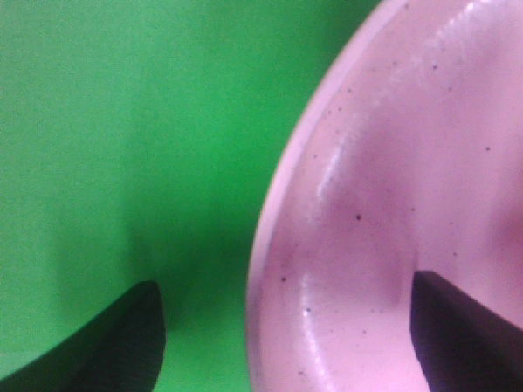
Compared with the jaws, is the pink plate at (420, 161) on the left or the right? right
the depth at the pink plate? 11.4 centimeters
